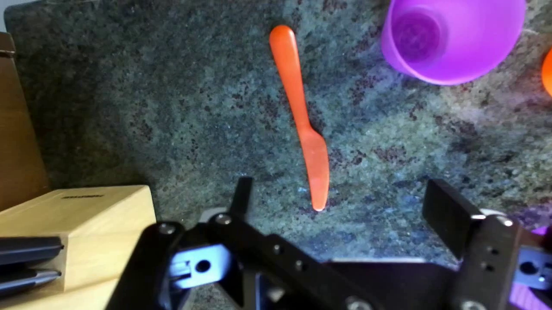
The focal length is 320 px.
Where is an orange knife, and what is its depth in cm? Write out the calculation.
Location: (314, 155)
Endpoints: (279, 25), (326, 201)
Apparent span = sqrt((326 - 279)^2 + (201 - 25)^2) = 182 px
True span: about 16.7 cm
Distance from the camera = focal length * true span / apparent span = 320 * 16.7 / 182 = 29.4 cm
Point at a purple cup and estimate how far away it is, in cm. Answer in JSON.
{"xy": [453, 38], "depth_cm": 25.6}
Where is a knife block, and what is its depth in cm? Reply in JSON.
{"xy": [108, 215], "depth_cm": 25.8}
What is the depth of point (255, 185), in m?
0.316
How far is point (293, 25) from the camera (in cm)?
27.9
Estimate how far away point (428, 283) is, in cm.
8.7
